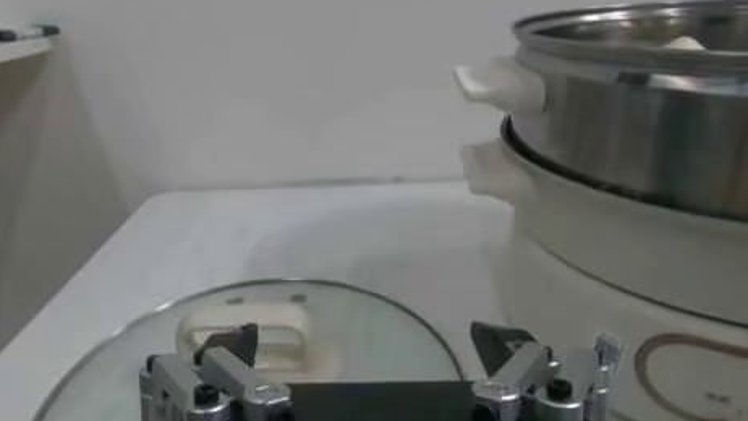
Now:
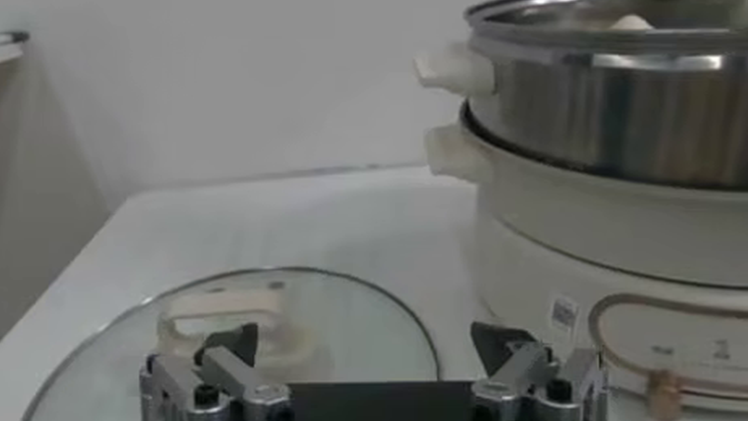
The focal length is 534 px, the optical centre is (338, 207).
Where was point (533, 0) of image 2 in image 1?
[587, 16]
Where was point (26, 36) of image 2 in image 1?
[56, 30]
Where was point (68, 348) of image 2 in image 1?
[81, 352]
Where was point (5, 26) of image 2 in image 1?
[35, 19]
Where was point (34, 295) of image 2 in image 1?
[49, 291]
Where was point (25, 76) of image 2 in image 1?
[53, 71]
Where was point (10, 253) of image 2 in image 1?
[27, 247]
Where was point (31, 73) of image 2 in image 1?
[59, 68]
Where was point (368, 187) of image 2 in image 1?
[393, 199]
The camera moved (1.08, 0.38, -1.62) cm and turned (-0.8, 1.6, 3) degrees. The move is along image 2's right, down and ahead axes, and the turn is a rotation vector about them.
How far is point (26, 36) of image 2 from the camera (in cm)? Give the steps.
Same point in image 1: (56, 30)
Lens distortion: small
Corrected for the turn = (56, 30) rotated by (0.8, -1.6, -3) degrees = (26, 35)
Parallax in y = 35 - 36 = -1 px, too small to triangulate
Estimated depth ~ 64.3 cm
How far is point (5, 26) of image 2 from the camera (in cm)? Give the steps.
Same point in image 1: (35, 19)
Lens distortion: small
Corrected for the turn = (35, 19) rotated by (0.8, -1.6, -3) degrees = (4, 24)
Parallax in y = 24 - 26 = -2 px, too small to triangulate
Estimated depth ~ 64.1 cm
